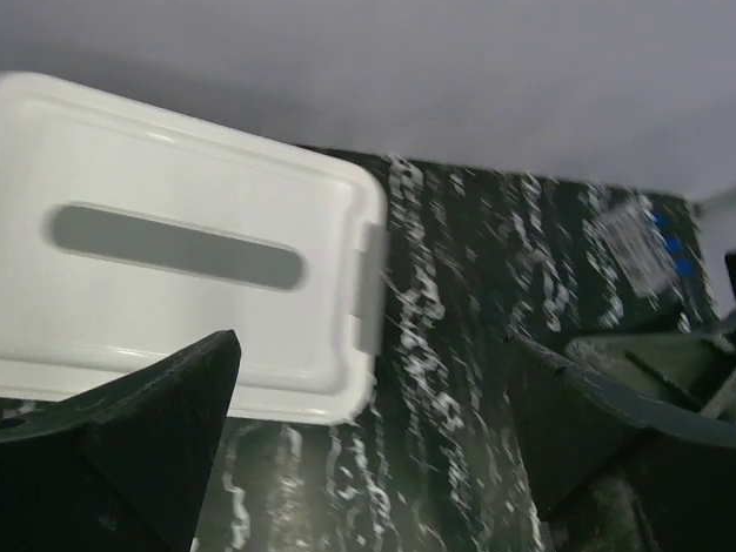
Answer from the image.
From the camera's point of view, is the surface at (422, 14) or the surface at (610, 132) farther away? The surface at (610, 132) is deeper.
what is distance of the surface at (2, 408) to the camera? The surface at (2, 408) sits about 37.9 centimetres away.
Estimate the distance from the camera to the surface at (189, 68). Roughly 41.7 centimetres from the viewpoint.
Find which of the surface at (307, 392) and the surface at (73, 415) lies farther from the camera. The surface at (307, 392) is the more distant one.
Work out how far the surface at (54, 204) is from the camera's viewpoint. The camera is 29.7 centimetres from the surface at (54, 204).
